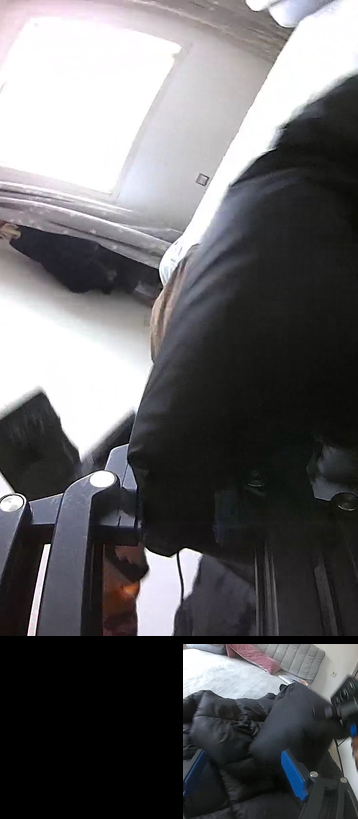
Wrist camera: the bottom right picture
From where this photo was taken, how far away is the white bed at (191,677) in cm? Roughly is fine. 56
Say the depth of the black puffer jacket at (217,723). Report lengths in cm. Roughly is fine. 22
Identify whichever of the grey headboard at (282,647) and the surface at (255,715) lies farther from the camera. grey headboard at (282,647)
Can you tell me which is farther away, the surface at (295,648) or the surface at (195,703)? surface at (295,648)
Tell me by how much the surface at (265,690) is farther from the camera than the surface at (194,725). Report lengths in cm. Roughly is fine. 65
